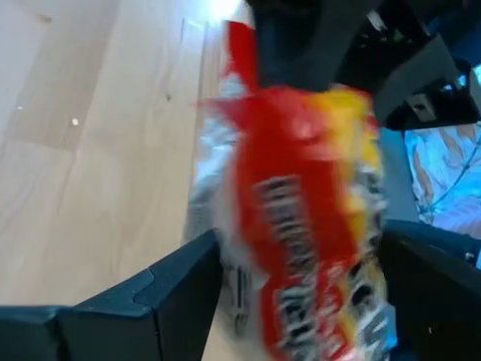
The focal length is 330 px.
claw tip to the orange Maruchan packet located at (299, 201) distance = 0.031 m
